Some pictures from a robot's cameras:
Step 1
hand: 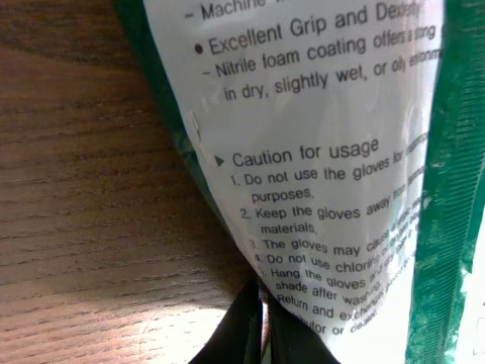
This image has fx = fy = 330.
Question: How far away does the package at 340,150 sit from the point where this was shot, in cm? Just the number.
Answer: 5.9

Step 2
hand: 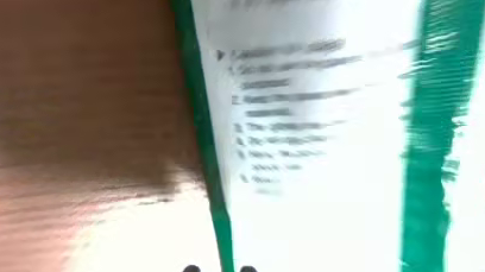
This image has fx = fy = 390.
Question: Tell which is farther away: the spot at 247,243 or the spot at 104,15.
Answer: spot at 247,243

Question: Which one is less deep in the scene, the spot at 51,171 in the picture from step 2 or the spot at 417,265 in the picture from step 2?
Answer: spot at 51,171 in the picture from step 2

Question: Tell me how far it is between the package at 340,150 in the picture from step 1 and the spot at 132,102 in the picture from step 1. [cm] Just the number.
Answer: 4.2

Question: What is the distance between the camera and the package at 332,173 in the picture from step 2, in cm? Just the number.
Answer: 10.5

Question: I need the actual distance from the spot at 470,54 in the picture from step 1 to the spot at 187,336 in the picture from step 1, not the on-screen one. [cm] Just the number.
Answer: 10.0

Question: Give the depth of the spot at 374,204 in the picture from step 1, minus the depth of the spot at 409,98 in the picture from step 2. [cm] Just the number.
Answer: -3.8

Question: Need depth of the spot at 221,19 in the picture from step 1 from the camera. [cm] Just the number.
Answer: 5.3

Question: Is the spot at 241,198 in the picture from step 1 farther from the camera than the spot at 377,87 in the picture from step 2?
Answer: No.

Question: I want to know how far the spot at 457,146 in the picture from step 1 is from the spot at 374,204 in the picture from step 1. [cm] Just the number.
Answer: 3.0

